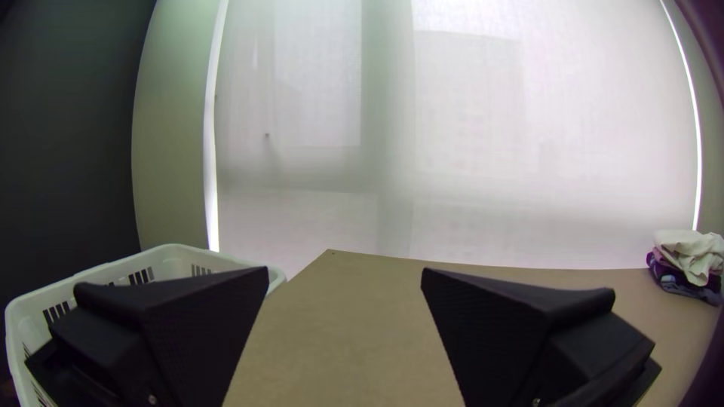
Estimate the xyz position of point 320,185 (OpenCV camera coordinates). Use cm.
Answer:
(-5.6, -5.7, 63.3)

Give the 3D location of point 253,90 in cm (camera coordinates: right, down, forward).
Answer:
(-25.2, -33.1, 64.4)

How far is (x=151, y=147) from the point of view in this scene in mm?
804

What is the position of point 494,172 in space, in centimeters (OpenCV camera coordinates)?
(33.5, -7.9, 50.7)

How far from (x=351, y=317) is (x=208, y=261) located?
0.40m

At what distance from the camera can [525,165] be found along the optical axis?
48.0 centimetres

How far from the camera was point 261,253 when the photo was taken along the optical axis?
72.3cm

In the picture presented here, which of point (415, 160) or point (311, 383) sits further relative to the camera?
point (415, 160)

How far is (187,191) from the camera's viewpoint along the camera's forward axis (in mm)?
774

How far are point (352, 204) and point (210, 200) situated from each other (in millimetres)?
466

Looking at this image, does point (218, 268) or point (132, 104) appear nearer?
point (218, 268)

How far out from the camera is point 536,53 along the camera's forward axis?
0.41 m

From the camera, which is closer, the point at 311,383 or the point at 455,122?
the point at 311,383

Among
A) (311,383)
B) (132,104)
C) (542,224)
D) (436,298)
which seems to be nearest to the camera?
(436,298)

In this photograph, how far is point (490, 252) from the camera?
531 millimetres

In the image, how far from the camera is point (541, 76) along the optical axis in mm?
425

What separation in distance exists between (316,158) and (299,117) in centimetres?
11.4

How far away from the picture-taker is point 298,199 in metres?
0.66

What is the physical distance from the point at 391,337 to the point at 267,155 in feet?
1.79

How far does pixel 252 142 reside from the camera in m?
0.67

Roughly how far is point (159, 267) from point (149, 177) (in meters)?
0.49

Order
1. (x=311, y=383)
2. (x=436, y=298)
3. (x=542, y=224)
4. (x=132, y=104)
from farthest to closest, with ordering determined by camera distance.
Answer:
(x=132, y=104), (x=542, y=224), (x=311, y=383), (x=436, y=298)

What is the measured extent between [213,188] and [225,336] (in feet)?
2.54
